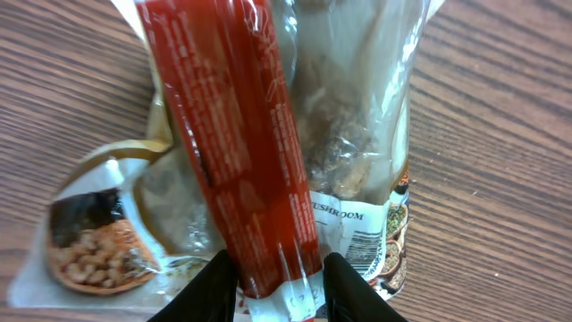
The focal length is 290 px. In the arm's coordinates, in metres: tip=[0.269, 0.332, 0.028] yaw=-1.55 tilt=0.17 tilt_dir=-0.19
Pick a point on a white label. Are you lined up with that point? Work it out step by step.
White label: at (350, 220)
Spot straight below the gripper: (282, 266)
Error right in the image ≈ 0.022 m
Error up in the image ≈ 0.016 m
Image right, in the arm's axes = (cos(yaw), sin(yaw)) = (cos(-1.55), sin(-1.55)) = (0.021, -1.000)
Image up, in the arm's axes = (-sin(yaw), cos(yaw)) = (1.000, 0.021)
Move = error right × image right + error up × image up = 0.022 × (0.021, -1.000) + 0.016 × (1.000, 0.021) = (0.016, -0.022) m
Target = tip + move = (0.269, 0.332) + (0.016, -0.022) = (0.285, 0.310) m
Length of the move = √(0.016² + (-0.022)²) = 0.027 m
Lined up (within 0.02 m)? 0.027 ≥ 0.02, so no
